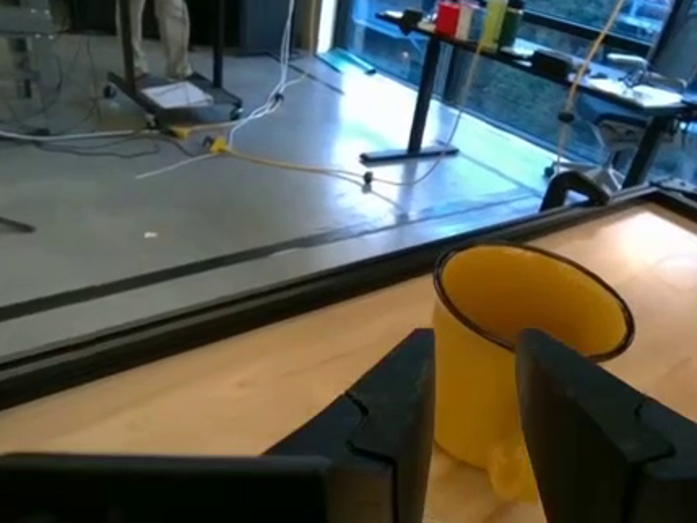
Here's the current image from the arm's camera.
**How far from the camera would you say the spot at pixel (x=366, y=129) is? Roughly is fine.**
10 ft

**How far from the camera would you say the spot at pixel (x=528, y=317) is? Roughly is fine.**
1 ft

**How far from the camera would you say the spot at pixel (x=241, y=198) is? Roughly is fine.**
7 ft

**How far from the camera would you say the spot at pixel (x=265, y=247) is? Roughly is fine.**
6 ft

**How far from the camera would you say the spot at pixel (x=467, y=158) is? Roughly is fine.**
10 ft

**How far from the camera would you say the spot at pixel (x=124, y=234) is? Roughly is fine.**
6 ft

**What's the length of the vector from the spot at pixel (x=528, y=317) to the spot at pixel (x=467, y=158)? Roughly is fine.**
10 ft

